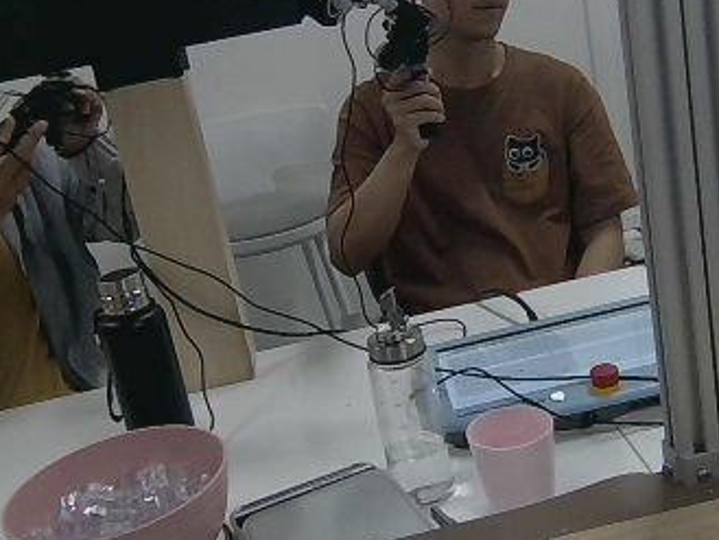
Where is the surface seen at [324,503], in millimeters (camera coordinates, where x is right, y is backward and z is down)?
(-31, -915, 209)

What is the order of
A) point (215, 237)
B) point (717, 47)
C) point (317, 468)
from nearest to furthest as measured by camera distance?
1. point (717, 47)
2. point (317, 468)
3. point (215, 237)

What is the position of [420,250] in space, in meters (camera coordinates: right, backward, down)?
(0.104, -1.723, -0.034)

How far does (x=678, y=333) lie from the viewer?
0.665m

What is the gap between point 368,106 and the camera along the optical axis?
66.28 inches

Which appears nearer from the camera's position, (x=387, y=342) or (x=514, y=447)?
(x=514, y=447)

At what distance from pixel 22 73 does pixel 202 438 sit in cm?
51.1

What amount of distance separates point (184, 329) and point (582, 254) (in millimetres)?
750

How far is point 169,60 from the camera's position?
120.0 cm

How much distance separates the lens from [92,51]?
3.897 feet

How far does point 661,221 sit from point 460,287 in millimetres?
1081

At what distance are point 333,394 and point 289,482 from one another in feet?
0.653

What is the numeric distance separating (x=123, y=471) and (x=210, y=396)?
32.0 cm

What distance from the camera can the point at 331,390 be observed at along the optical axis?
48.61 inches

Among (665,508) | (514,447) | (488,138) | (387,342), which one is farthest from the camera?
(488,138)

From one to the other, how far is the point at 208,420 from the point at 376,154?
0.637m

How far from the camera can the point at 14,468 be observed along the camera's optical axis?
1205 millimetres

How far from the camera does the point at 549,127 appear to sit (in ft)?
5.463

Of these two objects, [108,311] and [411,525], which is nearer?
[411,525]

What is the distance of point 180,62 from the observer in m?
1.208

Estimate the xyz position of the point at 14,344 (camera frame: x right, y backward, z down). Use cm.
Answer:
(-51.5, -154.1, 11.1)

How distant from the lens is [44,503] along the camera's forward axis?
0.927m

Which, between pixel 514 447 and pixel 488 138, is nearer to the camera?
pixel 514 447
